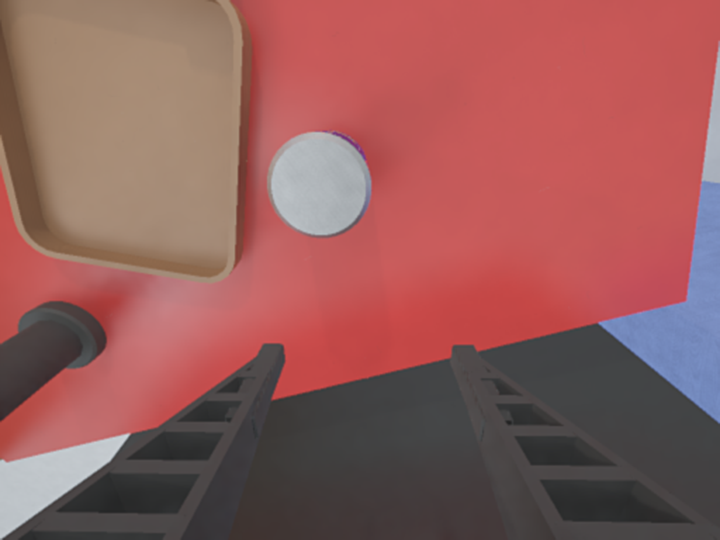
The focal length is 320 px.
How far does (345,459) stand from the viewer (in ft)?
1.68

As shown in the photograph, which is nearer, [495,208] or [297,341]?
[495,208]

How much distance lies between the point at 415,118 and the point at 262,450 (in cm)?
58.8

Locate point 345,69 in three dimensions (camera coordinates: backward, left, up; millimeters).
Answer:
(-288, 13, 181)

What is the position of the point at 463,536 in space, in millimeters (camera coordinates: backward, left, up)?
(-377, -122, -314)

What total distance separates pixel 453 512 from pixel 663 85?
51.2cm

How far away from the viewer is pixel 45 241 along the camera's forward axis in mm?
338

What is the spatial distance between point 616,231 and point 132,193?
0.52 m

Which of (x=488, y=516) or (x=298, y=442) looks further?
(x=298, y=442)

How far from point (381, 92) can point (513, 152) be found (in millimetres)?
143

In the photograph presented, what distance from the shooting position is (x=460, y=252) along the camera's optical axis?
36.0 cm

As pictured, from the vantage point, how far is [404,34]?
27.8 centimetres

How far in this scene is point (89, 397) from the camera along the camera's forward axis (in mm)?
449

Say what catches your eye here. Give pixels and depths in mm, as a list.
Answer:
- can (319, 183): 222 mm
- tray (127, 131): 306 mm

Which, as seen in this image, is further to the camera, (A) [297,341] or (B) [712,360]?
(B) [712,360]

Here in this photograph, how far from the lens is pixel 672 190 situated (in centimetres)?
33.2

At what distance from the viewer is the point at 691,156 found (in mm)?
319

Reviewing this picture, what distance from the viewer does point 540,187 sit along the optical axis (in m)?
0.33
